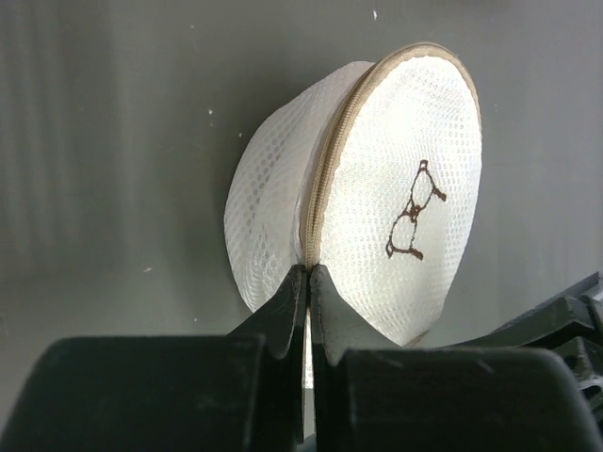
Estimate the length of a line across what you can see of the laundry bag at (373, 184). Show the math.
Actual size ≈ 14.3 cm
Edge pixels: (243, 153), (474, 208)
Apparent size = √((474 − 243)² + (208 − 153)²) = 237 px
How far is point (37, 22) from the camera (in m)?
0.159
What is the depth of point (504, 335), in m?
0.201
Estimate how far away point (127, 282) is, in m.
0.187
